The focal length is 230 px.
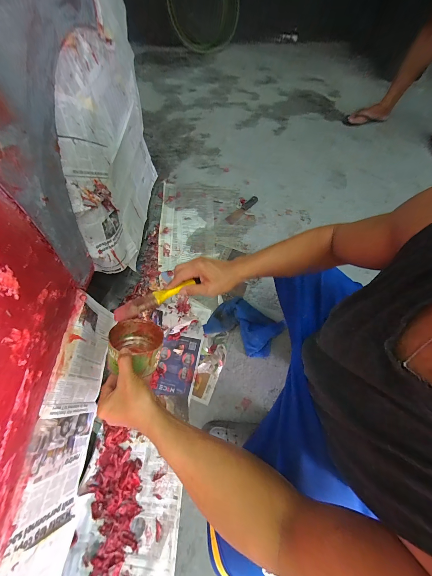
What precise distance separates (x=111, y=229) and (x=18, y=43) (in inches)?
15.08

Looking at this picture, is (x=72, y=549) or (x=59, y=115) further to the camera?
(x=72, y=549)

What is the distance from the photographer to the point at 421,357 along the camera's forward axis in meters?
0.189

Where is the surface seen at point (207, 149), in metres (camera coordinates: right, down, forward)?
(-0.054, -0.848, 1.387)

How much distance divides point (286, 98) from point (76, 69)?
1.596m

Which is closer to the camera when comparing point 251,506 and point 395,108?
point 251,506

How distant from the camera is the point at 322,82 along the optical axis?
164.7 centimetres

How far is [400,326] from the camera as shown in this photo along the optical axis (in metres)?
0.212

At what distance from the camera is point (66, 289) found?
54.2 centimetres

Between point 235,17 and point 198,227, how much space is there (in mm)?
2122

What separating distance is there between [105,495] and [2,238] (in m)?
0.736

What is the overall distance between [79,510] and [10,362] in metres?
0.575

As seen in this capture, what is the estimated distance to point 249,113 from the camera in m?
1.525

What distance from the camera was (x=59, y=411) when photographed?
51.9cm

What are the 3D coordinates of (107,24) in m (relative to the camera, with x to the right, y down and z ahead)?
(-0.321, -0.779, 0.671)

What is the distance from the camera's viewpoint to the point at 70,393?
1.828 feet

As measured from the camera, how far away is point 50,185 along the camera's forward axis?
1.460 feet

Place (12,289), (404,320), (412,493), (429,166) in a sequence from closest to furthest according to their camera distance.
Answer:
(412,493)
(404,320)
(12,289)
(429,166)

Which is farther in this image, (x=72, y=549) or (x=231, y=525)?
(x=72, y=549)

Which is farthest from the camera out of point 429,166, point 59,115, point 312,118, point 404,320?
point 312,118

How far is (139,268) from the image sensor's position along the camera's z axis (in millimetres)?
977

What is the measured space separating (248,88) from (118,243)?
1731mm

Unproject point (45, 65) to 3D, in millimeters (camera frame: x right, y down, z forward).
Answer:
(-320, -418, 426)
